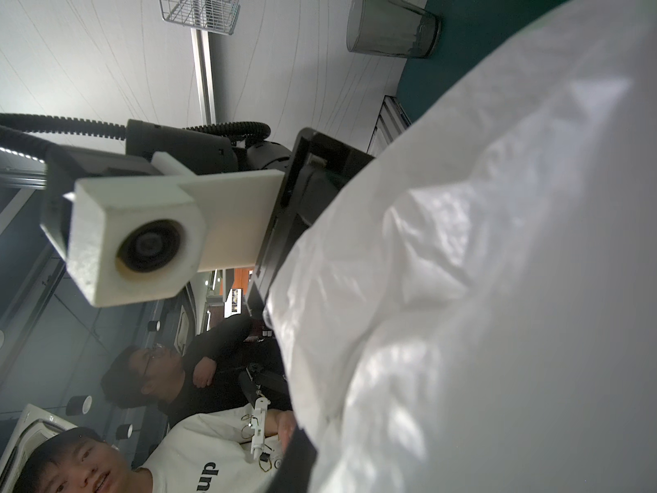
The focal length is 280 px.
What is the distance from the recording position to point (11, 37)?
49.6 cm

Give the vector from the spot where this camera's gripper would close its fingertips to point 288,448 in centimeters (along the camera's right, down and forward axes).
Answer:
(-1.2, 0.3, -2.0)

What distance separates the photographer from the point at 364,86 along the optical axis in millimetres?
625

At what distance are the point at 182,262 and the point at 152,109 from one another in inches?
26.08

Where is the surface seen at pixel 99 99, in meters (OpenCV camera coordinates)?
(-0.480, -0.289, 0.578)

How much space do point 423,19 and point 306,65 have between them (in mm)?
247

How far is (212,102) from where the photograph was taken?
59.3 centimetres

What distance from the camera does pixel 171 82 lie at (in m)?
0.569

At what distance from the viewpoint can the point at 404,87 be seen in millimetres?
580

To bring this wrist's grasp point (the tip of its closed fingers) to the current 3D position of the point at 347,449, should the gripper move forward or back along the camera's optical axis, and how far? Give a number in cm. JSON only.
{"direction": "back", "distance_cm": 2.2}

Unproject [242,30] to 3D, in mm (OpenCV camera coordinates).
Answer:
(-168, -392, 531)

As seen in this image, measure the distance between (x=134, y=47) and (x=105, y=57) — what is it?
6.2 cm

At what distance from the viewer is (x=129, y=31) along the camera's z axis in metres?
0.505

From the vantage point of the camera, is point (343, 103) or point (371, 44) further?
point (343, 103)

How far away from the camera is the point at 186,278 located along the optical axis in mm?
107

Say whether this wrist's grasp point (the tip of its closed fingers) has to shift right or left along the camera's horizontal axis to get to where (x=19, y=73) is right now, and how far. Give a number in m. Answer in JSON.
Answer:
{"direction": "left", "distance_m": 0.599}

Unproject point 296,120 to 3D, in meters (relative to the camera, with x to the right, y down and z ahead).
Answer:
(-0.076, -0.286, 0.665)

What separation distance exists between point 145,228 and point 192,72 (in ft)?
2.010

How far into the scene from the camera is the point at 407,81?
566mm

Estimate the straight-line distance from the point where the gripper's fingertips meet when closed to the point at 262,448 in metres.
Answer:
0.922

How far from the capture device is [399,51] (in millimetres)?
469

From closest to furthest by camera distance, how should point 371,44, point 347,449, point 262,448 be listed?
point 347,449 → point 371,44 → point 262,448

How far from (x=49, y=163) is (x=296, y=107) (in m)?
0.619

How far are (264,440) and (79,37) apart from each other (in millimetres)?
1009

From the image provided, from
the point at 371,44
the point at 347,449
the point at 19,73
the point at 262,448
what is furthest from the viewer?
the point at 262,448

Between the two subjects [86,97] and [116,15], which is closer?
[116,15]

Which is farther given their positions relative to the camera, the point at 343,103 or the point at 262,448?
the point at 262,448
